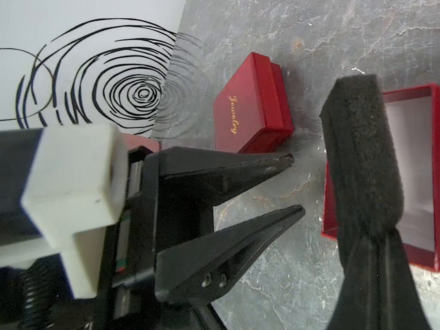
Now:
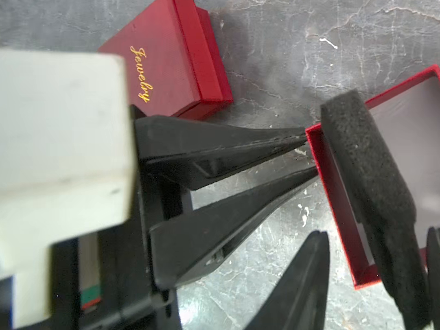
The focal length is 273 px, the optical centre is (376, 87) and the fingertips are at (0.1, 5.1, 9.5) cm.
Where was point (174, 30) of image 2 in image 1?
[253, 80]
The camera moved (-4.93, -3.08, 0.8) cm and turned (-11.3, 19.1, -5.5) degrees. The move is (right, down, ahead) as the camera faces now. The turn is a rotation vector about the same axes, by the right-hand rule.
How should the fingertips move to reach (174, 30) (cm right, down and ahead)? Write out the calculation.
In image 1: (253, 80)
Lens distortion: small
Corrected for the turn = (253, 80) rotated by (11.3, -19.1, 5.5) degrees = (115, -5)
Shift in x = 115 - 174 = -59 px
Pixels from centre = 115 - 376 = -261 px
Depth = (focal length * move right - pixels from centre * move ahead) / shift = (273 * (-4.93) - (-261) * 0.8) / (-59) = (-1345.89 - (-208.8)) / (-59) = -1137.09 / (-59) = 19.3 cm
Right of the camera ~ -14.3 cm
Down from the camera ~ -3.7 cm
Offset = (right, down, depth) - fingertips = (-14.3, -3.7, 19.3) - (0.1, 5.1, 9.5) = (-14.4, -8.8, 9.8) cm
Would the fingertips close on that exact spot? no
